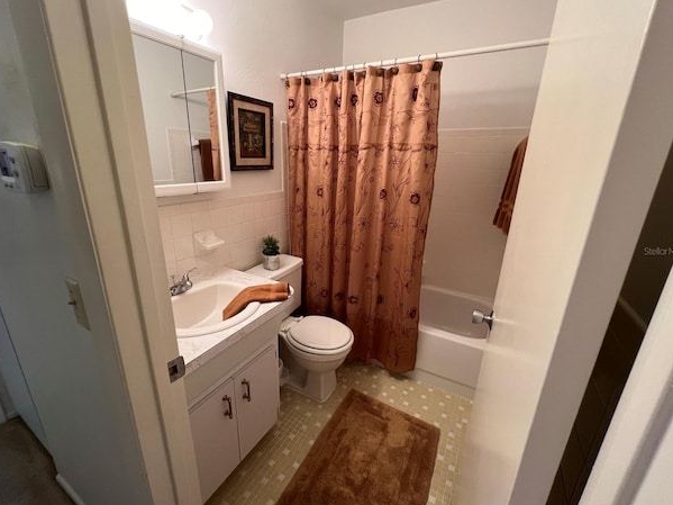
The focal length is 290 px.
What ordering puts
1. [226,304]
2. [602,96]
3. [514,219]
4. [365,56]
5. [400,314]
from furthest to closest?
[365,56] > [400,314] > [226,304] > [514,219] > [602,96]

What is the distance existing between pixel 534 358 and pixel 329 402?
5.00 ft

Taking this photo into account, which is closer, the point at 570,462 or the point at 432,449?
the point at 570,462

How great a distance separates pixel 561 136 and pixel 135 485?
123cm

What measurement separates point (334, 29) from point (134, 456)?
2.63 m

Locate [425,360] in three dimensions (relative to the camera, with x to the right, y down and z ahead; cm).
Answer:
(57, 70, 189)

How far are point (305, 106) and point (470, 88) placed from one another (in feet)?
3.93

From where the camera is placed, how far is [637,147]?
29 centimetres

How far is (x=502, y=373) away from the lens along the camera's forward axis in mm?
687

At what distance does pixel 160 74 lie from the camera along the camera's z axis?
1158 mm

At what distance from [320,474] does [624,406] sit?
4.57ft

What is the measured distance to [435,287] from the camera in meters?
2.50

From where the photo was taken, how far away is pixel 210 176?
1394 mm

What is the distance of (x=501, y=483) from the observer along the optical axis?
1.80 ft

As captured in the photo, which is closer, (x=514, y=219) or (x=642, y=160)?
(x=642, y=160)

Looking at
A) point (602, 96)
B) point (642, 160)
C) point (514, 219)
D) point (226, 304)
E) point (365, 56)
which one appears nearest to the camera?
point (642, 160)

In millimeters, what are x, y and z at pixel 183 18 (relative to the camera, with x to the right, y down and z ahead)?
(-634, -966, 1166)

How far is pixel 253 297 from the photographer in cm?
121

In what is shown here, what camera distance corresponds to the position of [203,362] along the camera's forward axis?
0.92 meters

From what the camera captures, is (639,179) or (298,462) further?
(298,462)

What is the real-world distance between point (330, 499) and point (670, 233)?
1.44 metres

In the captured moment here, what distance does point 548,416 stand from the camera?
40cm

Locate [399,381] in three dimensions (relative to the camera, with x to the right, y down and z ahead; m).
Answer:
(0.41, 0.86, 1.94)
